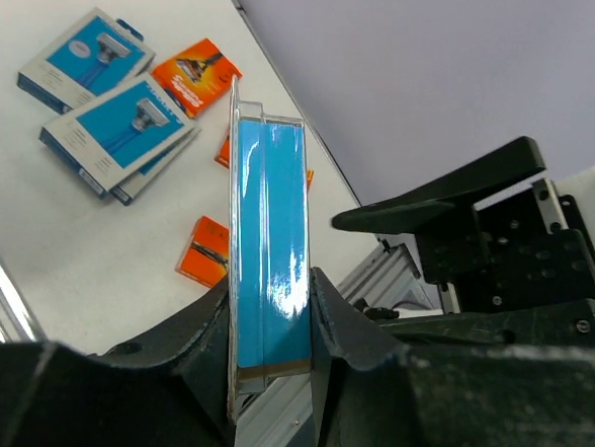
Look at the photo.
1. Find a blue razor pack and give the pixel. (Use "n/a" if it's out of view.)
[270, 242]
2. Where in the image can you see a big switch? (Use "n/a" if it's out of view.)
n/a
